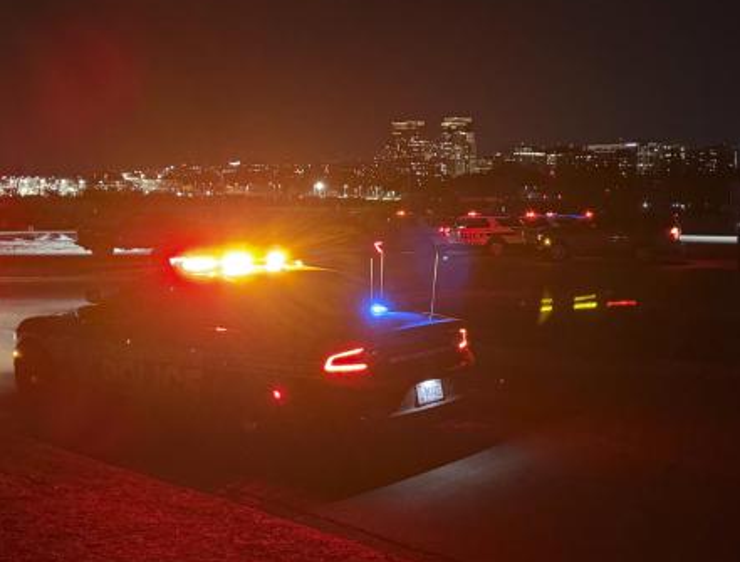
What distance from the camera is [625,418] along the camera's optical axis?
9.29 meters

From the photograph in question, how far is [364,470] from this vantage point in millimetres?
7586

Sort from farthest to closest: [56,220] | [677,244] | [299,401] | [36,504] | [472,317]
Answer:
1. [56,220]
2. [677,244]
3. [472,317]
4. [299,401]
5. [36,504]

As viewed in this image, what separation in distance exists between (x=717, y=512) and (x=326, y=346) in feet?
9.79

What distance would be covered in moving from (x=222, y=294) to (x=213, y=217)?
149 ft

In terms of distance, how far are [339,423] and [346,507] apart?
999 mm

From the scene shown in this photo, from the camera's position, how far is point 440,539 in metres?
5.97

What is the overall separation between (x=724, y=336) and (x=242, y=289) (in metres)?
9.06

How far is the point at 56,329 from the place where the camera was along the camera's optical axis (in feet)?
32.1

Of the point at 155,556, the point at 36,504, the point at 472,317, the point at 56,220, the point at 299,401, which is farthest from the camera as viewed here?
the point at 56,220

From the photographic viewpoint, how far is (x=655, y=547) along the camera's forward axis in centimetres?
581

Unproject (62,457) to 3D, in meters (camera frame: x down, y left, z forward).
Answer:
(1.32, 2.30, 7.70)

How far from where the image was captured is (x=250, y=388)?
26.2 feet

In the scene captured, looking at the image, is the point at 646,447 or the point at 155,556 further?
the point at 646,447

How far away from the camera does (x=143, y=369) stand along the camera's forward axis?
28.6 ft

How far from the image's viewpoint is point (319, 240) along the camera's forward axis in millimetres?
41212

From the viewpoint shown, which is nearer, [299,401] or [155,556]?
[155,556]

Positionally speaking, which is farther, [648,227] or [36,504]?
[648,227]

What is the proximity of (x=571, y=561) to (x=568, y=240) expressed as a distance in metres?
29.1

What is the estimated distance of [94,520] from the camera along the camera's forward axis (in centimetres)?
605

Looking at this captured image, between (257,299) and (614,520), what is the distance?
350 cm

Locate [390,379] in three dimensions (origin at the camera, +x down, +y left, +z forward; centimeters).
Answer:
(74, -15, 765)

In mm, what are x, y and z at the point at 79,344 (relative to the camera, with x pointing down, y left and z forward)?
(586, 2665, 9420)
